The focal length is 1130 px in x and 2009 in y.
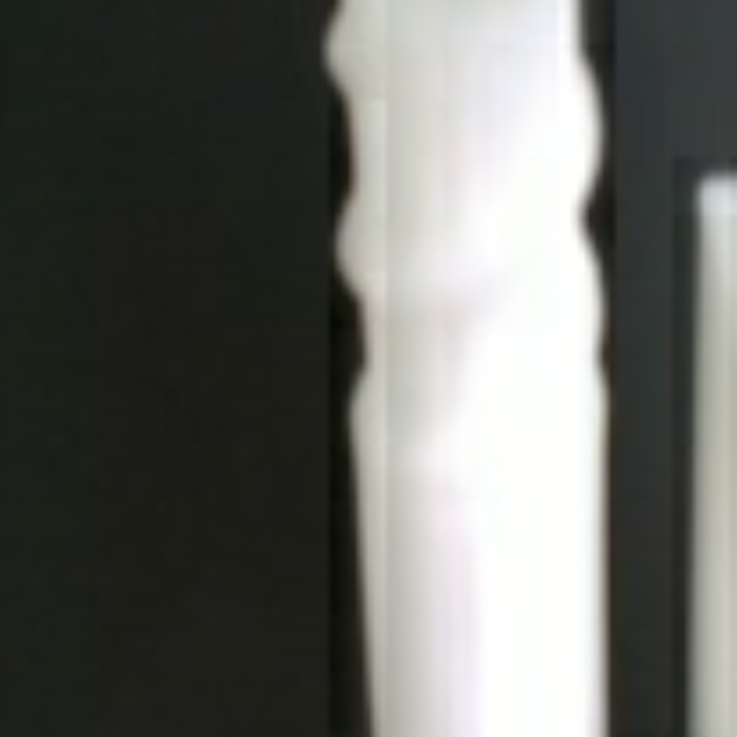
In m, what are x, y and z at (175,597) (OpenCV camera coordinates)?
(-0.030, 0.020, 0.182)

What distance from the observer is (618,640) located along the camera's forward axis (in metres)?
0.17

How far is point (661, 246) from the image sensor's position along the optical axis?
178mm

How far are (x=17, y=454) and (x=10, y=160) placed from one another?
0.03 metres

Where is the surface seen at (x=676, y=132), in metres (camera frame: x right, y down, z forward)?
(0.050, -0.022, 0.181)

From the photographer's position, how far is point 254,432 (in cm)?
18.5

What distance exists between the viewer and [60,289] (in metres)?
0.20

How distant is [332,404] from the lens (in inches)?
7.24

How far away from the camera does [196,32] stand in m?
0.20

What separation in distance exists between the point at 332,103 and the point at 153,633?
5.7cm

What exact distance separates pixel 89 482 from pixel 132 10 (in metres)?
0.05

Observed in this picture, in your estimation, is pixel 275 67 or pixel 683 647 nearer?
pixel 683 647

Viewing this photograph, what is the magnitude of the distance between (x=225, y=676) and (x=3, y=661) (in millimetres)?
36

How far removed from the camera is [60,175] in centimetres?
20.0

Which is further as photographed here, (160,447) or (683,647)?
(160,447)

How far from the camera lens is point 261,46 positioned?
0.20 m

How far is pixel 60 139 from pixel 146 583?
49mm

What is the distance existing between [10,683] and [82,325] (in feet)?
0.11

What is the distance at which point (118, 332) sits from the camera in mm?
192

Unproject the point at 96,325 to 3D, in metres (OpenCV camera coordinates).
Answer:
(-0.045, -0.004, 0.193)
